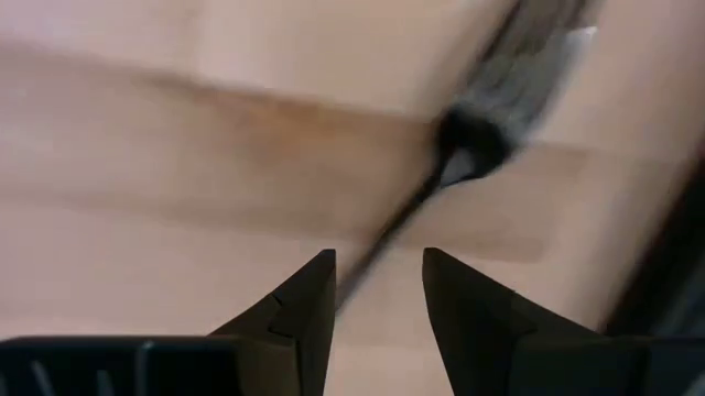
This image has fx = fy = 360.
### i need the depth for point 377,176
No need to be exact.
It's 11 cm away.

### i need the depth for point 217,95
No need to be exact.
It's 10 cm away.

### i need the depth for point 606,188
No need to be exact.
It's 11 cm away.

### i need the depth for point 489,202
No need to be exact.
It's 11 cm away.

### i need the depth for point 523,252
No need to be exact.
It's 12 cm away.

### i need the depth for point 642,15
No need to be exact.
It's 9 cm away.

